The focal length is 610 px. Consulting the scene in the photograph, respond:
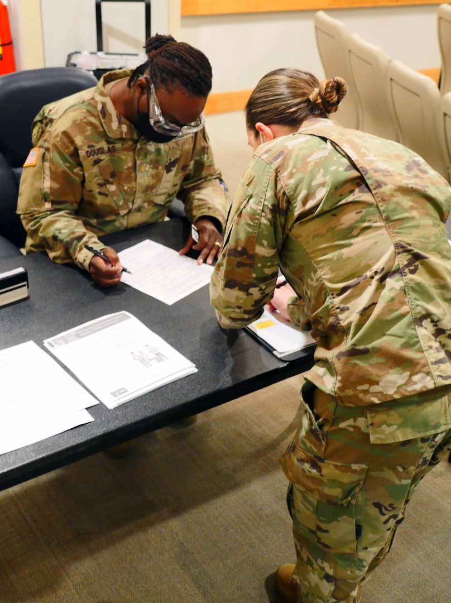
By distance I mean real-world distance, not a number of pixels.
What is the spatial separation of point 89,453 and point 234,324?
0.40 m

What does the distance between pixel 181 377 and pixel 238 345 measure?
184 millimetres

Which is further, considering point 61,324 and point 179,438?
point 179,438

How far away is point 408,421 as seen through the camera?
3.47 feet

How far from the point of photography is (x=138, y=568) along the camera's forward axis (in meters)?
1.65

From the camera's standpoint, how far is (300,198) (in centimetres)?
106

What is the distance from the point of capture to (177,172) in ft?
6.42

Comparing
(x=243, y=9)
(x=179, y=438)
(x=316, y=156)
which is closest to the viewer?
(x=316, y=156)

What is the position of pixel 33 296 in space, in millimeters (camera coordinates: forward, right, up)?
(1511, -478, 12)

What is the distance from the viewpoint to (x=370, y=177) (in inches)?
40.3

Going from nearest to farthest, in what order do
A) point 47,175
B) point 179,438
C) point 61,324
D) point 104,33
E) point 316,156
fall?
point 316,156 < point 61,324 < point 47,175 < point 179,438 < point 104,33

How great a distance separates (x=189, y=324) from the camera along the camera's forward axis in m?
1.46

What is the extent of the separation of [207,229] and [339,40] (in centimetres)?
236

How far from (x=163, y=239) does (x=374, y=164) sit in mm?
920

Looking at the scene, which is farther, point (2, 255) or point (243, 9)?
point (243, 9)

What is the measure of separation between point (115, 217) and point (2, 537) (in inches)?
38.6

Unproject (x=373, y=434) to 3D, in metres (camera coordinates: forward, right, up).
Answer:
(1.06, 0.26, -0.23)

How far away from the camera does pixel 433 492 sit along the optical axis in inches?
76.6

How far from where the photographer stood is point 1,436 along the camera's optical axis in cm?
110

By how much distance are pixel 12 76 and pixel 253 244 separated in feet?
4.40

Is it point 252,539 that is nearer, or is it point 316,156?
point 316,156

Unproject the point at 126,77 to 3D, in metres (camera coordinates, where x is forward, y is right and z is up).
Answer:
(1.74, -0.28, 0.64)

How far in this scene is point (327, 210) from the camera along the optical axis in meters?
1.04
